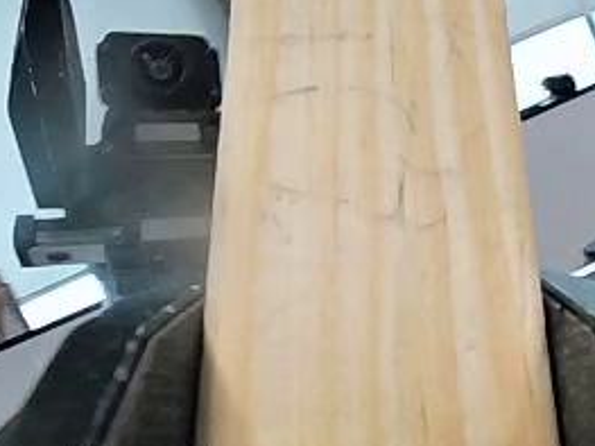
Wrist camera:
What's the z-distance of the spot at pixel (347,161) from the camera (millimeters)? 87 millimeters.
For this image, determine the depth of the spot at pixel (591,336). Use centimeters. 6.8 centimeters.
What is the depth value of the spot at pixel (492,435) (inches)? 2.8 inches.
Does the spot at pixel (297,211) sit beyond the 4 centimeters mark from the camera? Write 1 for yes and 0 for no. 1
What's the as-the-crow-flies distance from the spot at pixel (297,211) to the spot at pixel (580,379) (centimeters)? 3.8 centimeters.
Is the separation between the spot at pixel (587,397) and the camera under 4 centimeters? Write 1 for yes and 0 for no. 0
